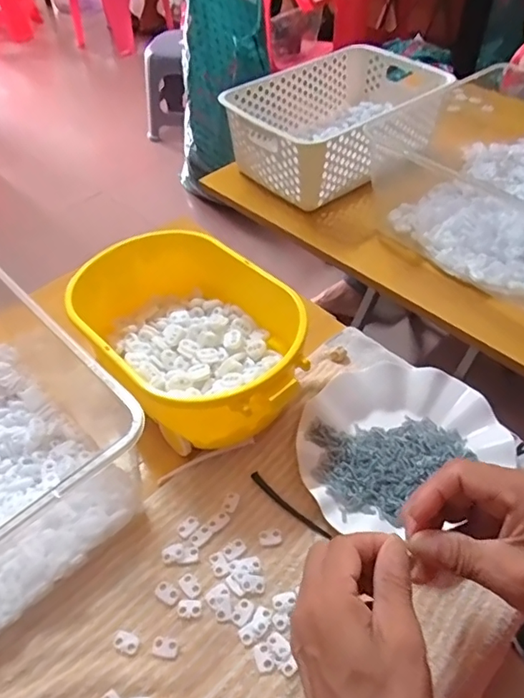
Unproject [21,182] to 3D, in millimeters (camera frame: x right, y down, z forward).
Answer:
(-859, -596, 1861)

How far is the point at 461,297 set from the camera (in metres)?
0.608

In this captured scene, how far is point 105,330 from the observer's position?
0.567 meters

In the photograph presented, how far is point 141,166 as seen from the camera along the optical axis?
1.937 metres

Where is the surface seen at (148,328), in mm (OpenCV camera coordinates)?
(-119, -21, 548)

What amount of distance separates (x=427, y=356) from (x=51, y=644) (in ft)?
3.115

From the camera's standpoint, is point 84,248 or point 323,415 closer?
point 323,415

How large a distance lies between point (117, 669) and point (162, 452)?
20.6cm

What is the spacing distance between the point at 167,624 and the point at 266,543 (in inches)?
3.73

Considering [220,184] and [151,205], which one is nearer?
[220,184]

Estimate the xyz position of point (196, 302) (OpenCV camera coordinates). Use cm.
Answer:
(-7.1, -5.1, 56.6)

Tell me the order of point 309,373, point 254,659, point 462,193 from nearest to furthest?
point 254,659 < point 309,373 < point 462,193

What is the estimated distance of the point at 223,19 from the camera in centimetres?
125.0

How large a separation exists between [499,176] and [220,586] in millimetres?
647

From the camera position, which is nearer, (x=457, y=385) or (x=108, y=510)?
(x=108, y=510)

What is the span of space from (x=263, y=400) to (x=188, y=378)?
0.364 ft

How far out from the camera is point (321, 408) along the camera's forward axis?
491 mm

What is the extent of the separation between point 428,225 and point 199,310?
329 millimetres

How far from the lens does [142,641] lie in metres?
0.382

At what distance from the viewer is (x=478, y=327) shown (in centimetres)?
57.8

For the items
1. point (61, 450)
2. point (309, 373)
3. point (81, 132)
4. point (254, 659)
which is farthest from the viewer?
point (81, 132)

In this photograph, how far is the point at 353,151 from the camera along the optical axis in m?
0.709

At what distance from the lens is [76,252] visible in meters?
1.839
